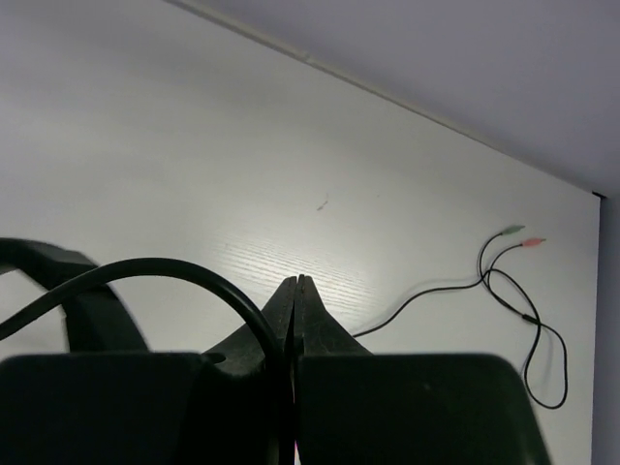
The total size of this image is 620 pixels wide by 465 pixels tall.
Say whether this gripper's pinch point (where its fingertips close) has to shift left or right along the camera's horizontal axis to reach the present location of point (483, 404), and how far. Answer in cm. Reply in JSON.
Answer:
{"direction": "right", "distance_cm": 1.9}

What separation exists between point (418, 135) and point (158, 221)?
14.51 inches

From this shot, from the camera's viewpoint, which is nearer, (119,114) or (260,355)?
(260,355)

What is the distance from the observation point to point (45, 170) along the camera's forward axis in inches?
15.48

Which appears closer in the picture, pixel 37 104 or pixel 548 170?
pixel 37 104

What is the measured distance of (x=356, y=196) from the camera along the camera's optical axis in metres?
0.49

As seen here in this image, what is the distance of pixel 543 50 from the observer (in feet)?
1.41

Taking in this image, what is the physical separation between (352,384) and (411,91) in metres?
0.58

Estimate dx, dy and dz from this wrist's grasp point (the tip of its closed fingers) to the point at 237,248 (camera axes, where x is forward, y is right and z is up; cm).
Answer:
(28.4, -7.8, 0.4)

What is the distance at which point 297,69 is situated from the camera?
0.51 meters

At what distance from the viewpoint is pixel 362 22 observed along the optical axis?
464mm

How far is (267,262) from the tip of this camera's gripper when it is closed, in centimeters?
29.4

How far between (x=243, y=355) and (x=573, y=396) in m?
0.61

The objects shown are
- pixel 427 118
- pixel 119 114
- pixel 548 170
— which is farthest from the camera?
pixel 548 170

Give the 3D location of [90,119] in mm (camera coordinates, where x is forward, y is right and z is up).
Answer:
(418, -244, 128)

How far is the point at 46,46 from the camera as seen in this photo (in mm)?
422

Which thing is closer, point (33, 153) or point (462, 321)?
point (33, 153)

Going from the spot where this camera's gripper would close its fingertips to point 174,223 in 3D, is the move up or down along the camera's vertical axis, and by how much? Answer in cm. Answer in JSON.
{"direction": "up", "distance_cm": 3.2}

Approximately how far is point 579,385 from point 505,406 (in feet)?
2.11

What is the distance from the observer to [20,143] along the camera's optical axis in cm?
39.2

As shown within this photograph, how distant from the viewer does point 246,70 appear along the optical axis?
490 millimetres

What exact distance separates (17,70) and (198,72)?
0.19 m

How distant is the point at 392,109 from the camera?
545 millimetres

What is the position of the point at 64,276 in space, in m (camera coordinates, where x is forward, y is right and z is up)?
(0.161, -0.105, -0.018)

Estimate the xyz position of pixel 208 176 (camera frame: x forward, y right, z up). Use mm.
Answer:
(443, -119, 68)

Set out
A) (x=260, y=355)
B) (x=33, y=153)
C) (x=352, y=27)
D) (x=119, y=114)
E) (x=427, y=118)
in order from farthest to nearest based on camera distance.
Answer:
(x=427, y=118) → (x=352, y=27) → (x=119, y=114) → (x=33, y=153) → (x=260, y=355)

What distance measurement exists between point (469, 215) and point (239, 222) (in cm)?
32.1
